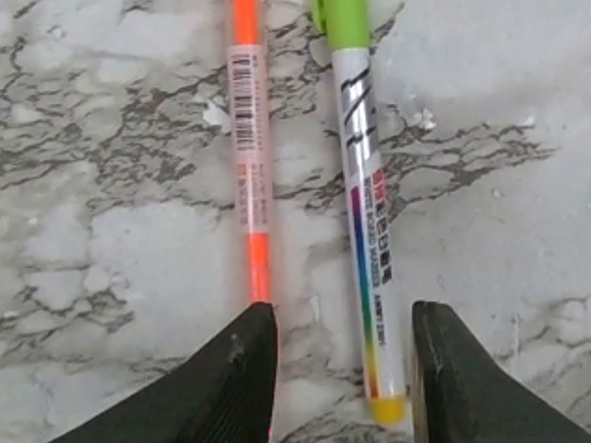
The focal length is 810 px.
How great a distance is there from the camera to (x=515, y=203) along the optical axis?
0.22m

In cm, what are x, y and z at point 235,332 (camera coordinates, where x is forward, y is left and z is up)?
(12.3, 0.8, -1.7)

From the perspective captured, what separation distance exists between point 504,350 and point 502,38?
0.09m

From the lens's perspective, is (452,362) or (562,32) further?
(562,32)

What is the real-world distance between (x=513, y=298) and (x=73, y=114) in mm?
128

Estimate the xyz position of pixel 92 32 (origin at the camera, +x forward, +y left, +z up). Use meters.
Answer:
(0.216, 0.052, 0.049)

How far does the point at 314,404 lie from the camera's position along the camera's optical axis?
22.2cm

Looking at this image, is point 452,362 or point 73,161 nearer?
point 452,362

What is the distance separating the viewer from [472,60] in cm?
22.0

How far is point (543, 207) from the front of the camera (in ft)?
0.73

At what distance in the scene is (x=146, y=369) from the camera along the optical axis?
22.0 cm

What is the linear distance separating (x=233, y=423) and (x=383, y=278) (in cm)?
11.4

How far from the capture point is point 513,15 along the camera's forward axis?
219mm

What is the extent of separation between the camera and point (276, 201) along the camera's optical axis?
0.721 feet

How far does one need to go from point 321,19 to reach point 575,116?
0.08m

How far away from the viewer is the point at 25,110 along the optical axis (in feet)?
0.71

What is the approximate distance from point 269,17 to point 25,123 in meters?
0.07

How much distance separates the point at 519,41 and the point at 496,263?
0.06 meters

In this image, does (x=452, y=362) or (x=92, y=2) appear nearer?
(x=452, y=362)

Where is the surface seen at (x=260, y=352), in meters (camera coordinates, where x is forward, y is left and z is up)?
(0.128, 0.005, -0.020)

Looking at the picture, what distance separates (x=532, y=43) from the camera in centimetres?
22.0
